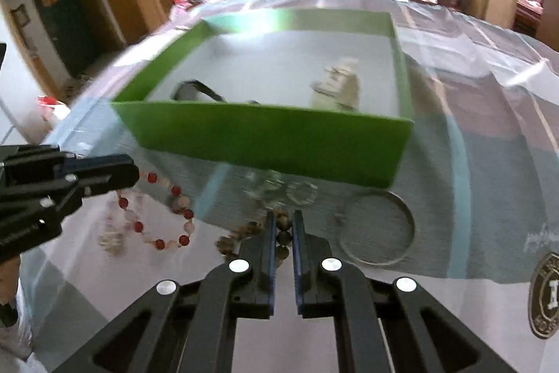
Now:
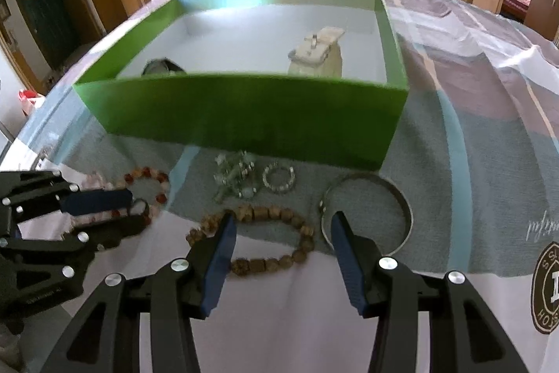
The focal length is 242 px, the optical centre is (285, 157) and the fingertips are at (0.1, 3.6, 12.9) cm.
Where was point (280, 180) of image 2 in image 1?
[303, 195]
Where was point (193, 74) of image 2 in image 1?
[225, 102]
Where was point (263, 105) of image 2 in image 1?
[292, 133]
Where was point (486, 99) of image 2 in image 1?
[491, 119]
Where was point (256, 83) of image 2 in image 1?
[283, 114]
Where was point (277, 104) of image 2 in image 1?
[303, 133]
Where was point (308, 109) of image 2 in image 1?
[330, 138]
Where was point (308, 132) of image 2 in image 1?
[329, 156]
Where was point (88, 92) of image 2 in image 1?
[123, 110]
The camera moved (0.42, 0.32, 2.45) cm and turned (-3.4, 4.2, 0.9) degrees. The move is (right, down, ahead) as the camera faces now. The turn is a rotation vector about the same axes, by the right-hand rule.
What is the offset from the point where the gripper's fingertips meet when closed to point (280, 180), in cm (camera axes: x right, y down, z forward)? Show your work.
Match in image 1: (303, 195)
Lens distortion: small
Without the rotation = (303, 195) rotated by (3.4, -4.2, -0.9) degrees = (286, 180)
Parallax in x = 286 - 280 = 6 px, too small to triangulate
Depth: about 16.2 cm
Right of the camera = (x - centre x) * depth / focal length = (280 - 285) * 16.2 / 242 = -0.3 cm
Down from the camera = (y - centre y) * depth / focal length = (180 - 157) * 16.2 / 242 = 1.5 cm
From the fingertips = (right, down, depth) - fingertips = (-0.3, 1.5, 16.2) - (0.1, 3.6, 12.9) = (-0.4, -2.1, 3.3) cm
Between the fingers? no
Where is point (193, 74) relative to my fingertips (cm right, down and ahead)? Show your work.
Match in image 1: (225, 102)
Lens distortion: too large to triangulate
Depth: about 12.1 cm
Right of the camera: about -5.0 cm
Down from the camera: about -4.6 cm
From the fingertips = (right, down, depth) - fingertips = (-5.0, -4.6, 12.1) - (0.1, 3.6, 12.9) = (-5.1, -8.2, -0.8) cm
Between the fingers? no
